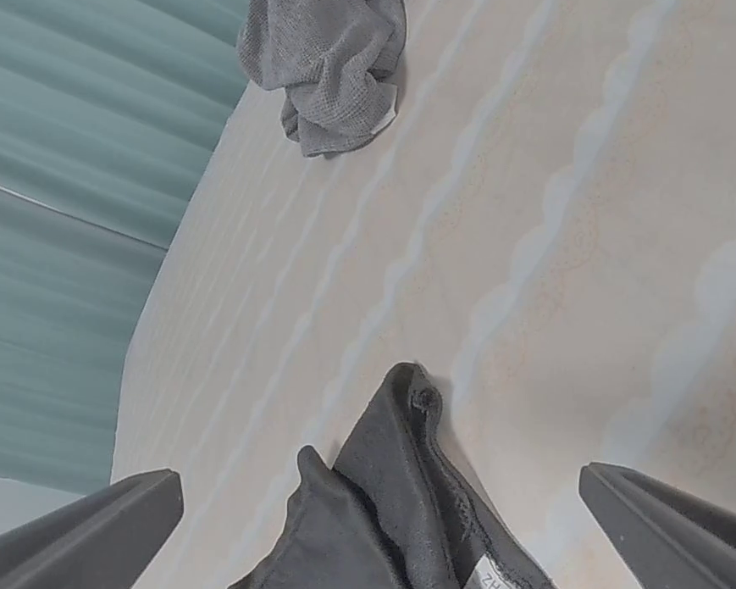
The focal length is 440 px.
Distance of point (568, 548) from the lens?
Close to 5.0 inches.
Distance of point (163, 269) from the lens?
Close to 49.6 inches.
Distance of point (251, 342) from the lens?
Close to 16.1 inches.
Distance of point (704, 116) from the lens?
Close to 4.9 inches.
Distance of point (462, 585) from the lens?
Close to 5.7 inches.
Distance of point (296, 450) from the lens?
Close to 11.2 inches.
